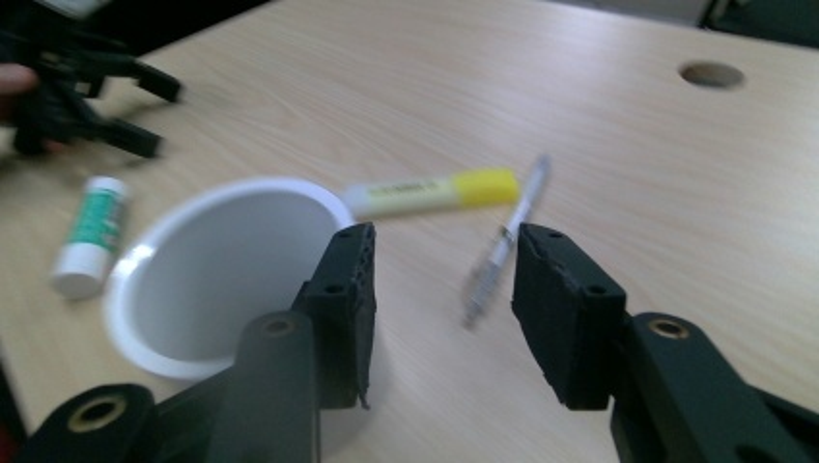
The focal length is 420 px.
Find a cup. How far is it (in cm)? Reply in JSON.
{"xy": [223, 269], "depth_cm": 20.5}
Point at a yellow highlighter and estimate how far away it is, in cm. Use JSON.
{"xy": [435, 191], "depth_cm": 27.6}
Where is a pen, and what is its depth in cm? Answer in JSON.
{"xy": [503, 240], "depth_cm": 25.2}
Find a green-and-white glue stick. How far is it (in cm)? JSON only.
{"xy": [91, 234], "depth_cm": 27.4}
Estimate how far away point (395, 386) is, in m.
0.20
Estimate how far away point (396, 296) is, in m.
0.24
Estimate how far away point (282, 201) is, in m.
0.20
